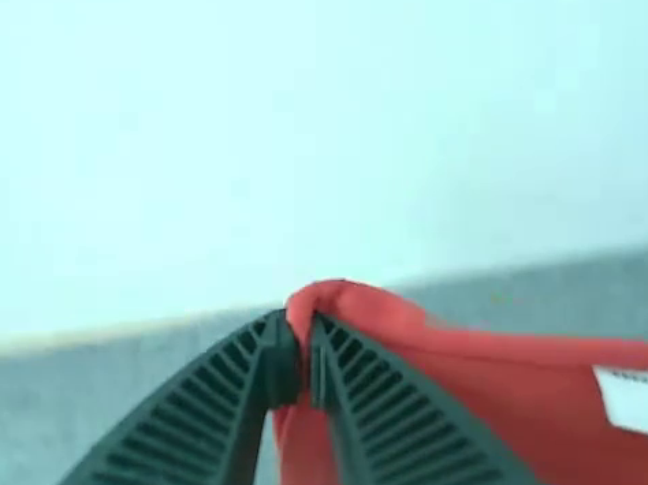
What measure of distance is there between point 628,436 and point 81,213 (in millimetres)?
473

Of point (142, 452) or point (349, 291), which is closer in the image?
point (142, 452)

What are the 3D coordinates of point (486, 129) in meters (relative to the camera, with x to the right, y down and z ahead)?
(0.129, -0.091, 0.488)

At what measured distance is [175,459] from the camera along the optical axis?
0.090 metres

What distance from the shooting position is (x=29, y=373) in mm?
571

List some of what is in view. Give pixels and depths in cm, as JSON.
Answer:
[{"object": "white label", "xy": [637, 403], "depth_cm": 15.2}]

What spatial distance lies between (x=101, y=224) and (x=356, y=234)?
0.220 meters

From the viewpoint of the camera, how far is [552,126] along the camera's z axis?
0.486 metres

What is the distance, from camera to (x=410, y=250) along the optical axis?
0.559 metres

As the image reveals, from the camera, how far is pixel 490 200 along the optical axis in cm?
52.9

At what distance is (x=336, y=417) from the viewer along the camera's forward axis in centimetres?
10.8

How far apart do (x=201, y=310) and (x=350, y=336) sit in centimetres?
49.0

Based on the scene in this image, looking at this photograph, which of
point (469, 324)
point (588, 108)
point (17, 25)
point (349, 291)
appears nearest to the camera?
point (349, 291)

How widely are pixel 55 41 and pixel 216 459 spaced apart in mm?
430

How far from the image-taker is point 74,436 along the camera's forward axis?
51.2 centimetres

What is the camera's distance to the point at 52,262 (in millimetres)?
558

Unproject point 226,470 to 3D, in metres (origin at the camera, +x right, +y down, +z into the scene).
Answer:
(-0.014, 0.032, 0.090)

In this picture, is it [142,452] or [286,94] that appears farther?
[286,94]
